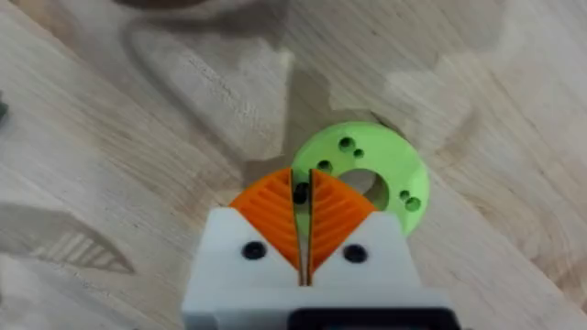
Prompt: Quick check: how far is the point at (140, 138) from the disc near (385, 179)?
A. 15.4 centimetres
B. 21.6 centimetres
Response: A

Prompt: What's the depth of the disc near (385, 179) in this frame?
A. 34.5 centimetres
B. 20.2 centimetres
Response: B

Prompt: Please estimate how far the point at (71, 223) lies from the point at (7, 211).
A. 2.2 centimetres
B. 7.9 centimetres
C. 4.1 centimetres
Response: C

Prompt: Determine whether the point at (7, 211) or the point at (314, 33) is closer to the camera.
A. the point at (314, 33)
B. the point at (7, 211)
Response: A

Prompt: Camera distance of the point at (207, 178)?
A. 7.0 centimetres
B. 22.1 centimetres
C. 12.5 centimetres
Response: B

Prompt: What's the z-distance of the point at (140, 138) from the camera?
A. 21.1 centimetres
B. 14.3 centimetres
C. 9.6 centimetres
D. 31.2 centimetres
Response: A

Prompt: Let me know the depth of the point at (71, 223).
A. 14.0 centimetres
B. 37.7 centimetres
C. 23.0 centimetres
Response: C

